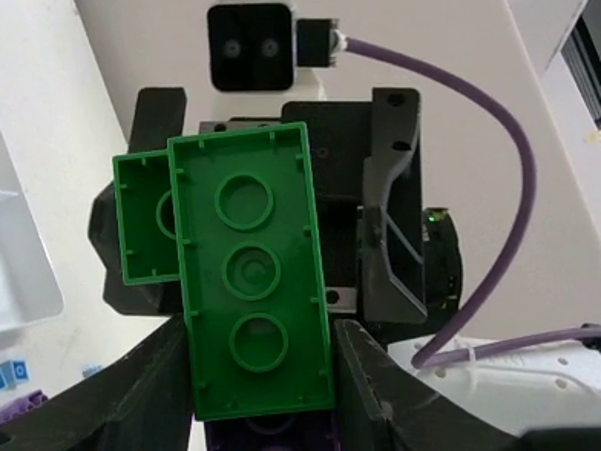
1. What's the camera depth reading for the spot at pixel [216, 62]? (in millimetres) Just the number.
288
2. Checking: how far is the spot at pixel [203, 28] from my camera right now? (in millimetres) Just the number.
860
3. Which is the more faraway one, the spot at pixel [577, 140] or the spot at pixel [8, 362]?
spot at pixel [577, 140]
4. Depth to the spot at pixel [229, 198], please. (in millimetres) Just the number.
136
5. Kindly provide the distance between the spot at pixel [229, 198] and the spot at pixel [216, 62]. (in millimetres) Just the number.
169
6. How far back from the lens is the spot at pixel [8, 330]? (in millimetres) Just the number.
430
7. does the spot at pixel [152, 296] exceed 100 millimetres in distance from the camera
True or false?
true
